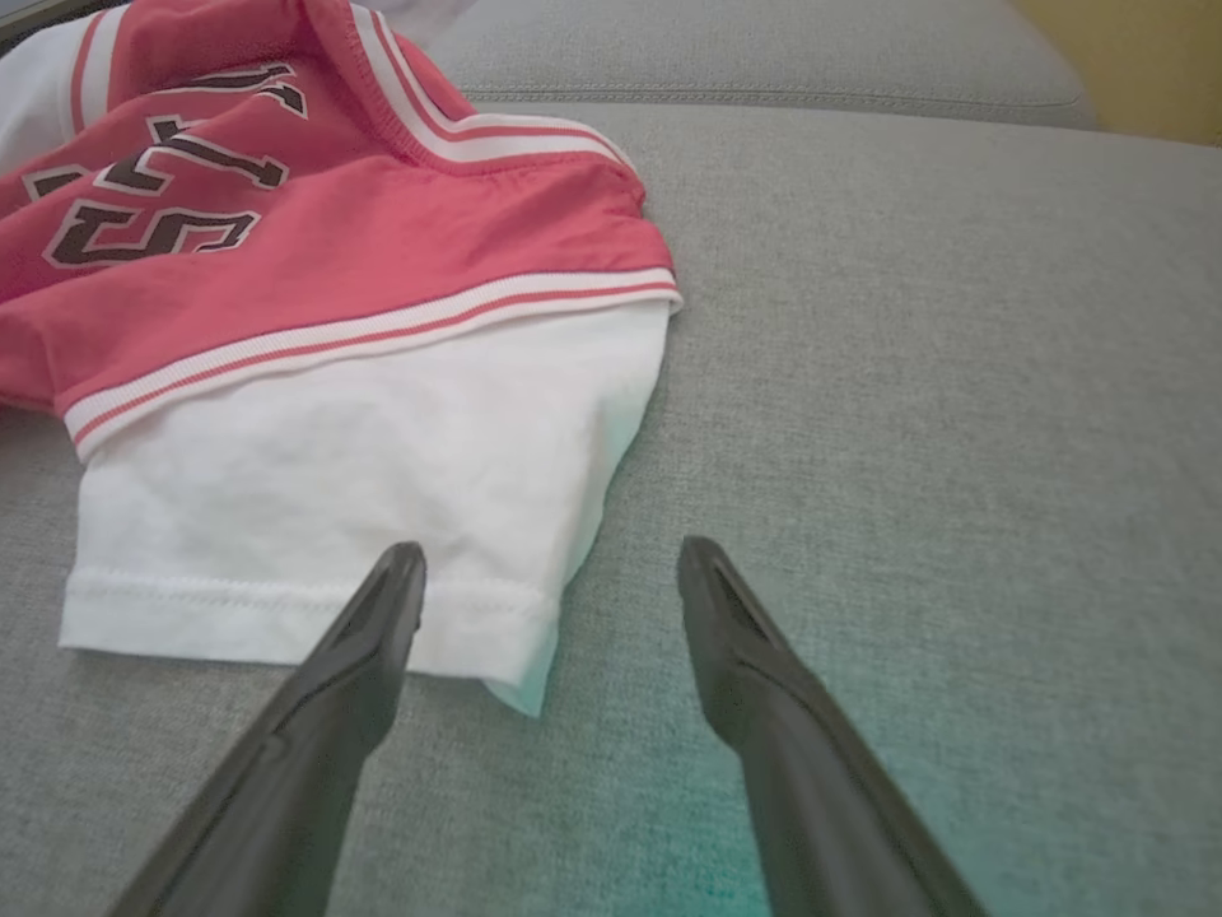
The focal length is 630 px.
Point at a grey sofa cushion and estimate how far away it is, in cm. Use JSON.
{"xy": [945, 59], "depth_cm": 43.9}
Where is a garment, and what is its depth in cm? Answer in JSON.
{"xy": [255, 259], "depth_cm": 19.2}
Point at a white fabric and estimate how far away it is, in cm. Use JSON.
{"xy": [447, 443], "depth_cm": 13.5}
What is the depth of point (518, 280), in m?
0.18
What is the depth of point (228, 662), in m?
0.13
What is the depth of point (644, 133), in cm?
27.7
